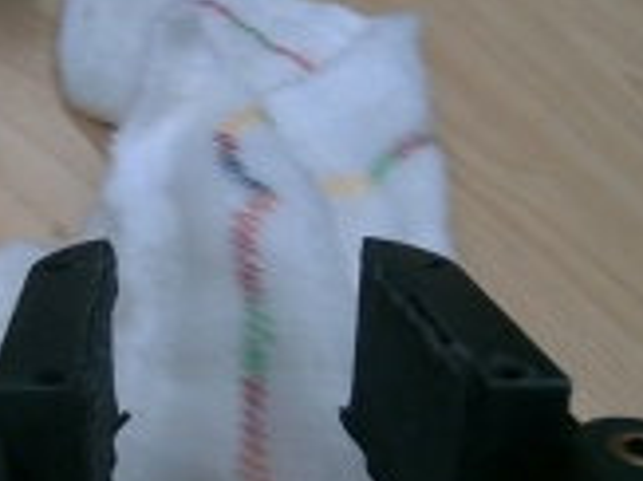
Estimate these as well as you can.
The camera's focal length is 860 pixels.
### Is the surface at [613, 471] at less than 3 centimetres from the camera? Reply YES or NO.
NO.

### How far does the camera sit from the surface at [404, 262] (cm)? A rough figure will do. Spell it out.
Ten centimetres.

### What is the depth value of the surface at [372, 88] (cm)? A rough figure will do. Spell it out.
Twenty-three centimetres.

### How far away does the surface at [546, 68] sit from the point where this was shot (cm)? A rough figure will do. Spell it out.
Twenty-eight centimetres.

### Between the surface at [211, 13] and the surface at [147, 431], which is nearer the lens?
The surface at [147, 431].

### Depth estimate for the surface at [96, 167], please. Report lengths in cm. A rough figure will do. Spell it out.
Twenty-one centimetres.

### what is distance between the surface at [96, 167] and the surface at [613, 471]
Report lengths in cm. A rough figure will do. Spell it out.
Sixteen centimetres.

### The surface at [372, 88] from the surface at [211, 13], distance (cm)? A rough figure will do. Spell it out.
Five centimetres.

